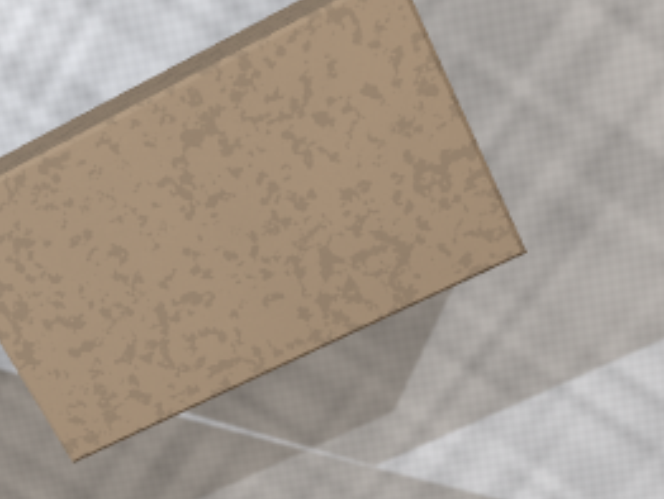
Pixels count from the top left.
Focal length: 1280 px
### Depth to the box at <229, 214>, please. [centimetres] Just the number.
20.5

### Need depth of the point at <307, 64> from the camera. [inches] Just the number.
7.8

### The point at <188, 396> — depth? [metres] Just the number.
0.213

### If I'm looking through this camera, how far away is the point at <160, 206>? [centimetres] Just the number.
20.4

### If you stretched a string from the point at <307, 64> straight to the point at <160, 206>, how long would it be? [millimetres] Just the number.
32

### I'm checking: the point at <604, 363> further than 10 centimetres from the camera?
Yep

